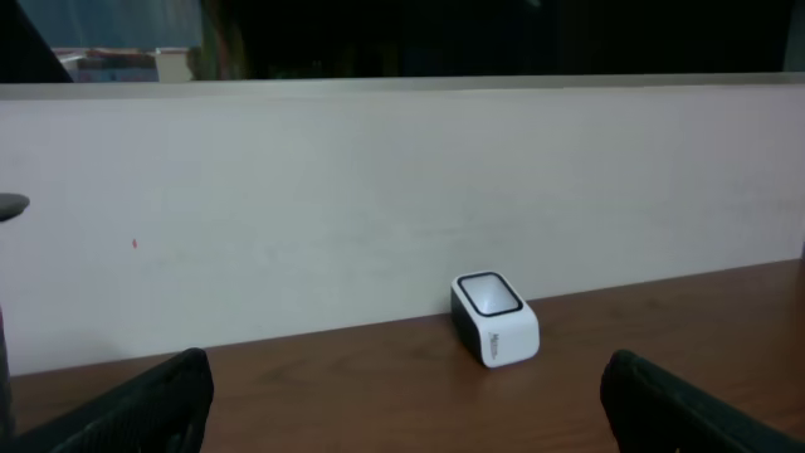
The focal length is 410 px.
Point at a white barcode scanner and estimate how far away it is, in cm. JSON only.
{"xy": [496, 322], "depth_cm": 52.9}
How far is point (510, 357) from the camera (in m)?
0.539
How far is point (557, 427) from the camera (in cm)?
42.9
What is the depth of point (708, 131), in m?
0.728
